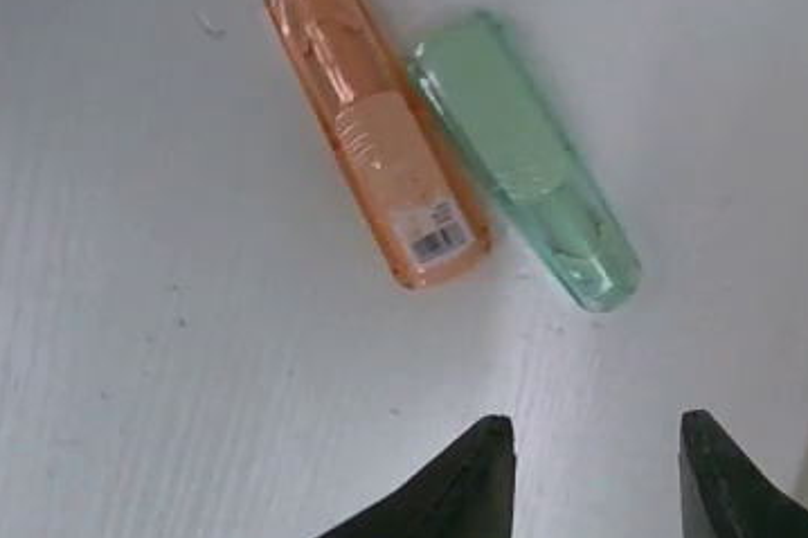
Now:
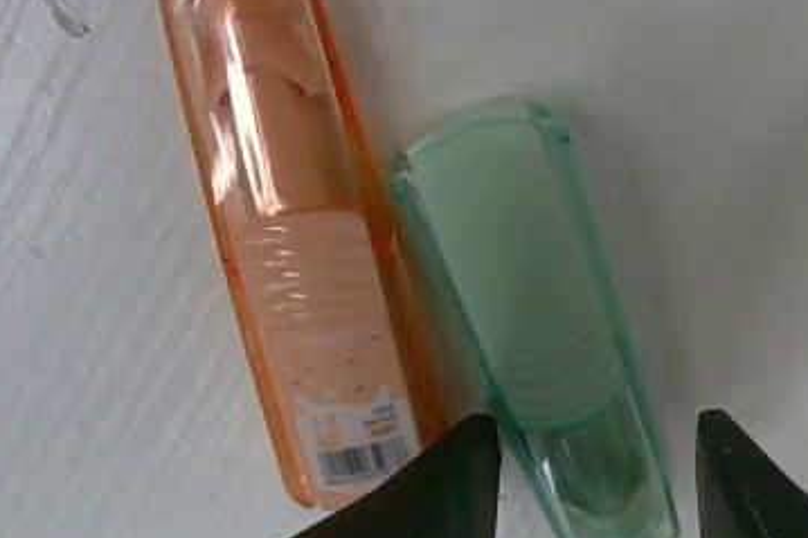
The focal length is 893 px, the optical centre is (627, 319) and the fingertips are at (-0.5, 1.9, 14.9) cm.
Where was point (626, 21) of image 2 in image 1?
out of view
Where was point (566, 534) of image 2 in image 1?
[565, 274]
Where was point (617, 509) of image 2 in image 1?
[591, 251]
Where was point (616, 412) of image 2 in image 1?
[573, 188]
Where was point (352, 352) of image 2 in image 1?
[413, 173]
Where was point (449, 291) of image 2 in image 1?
[457, 129]
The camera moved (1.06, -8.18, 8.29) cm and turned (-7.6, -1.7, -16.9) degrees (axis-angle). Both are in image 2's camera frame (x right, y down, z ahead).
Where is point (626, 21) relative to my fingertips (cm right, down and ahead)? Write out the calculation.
Match in image 1: out of view, so can't triangulate
Depth by eye ≈ 13.3 cm
Right of the camera = (x - centre x) × depth / focal length = (626 - 627) × 13.3 / 893 = 0.0 cm
Down from the camera = (y - centre y) × depth / focal length = (21 - 319) × 13.3 / 893 = -4.4 cm
From the fingertips = (right, down, depth) - fingertips = (0.0, -4.4, 13.3) - (-0.5, 1.9, 14.9) = (0.5, -6.3, -1.6) cm
If I closed now, would that point be between the fingertips? no
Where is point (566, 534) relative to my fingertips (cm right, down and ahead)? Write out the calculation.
Match in image 1: (565, 274)
Lens distortion: small
With the camera's turn undone = (565, 274) rotated by (7.6, 1.7, 16.9) degrees = (624, 143)
Disparity in y = 143 - 534 = -391 px
Pixels from centre = 143 - 319 = -176 px
Depth = (focal length × move down - pixels from centre × move ahead) / disparity = (893 × (-8.18) - (-176) × 8.29) / (-391) = (-7304.74 - (-1459.04)) / (-391) = -5845.7 / (-391) = 15.0 cm
Right of the camera = (x - centre x) × depth / focal length = (566 - 627) × 15.0 / 893 = -1.0 cm
Down from the camera = (y - centre y) × depth / focal length = (534 - 319) × 15.0 / 893 = 3.6 cm
From the fingertips = (right, down, depth) - fingertips = (-1.0, 3.6, 15.0) - (-0.5, 1.9, 14.9) = (-0.5, 1.7, 0.1) cm
If I closed now, would that point be between the fingertips? maybe
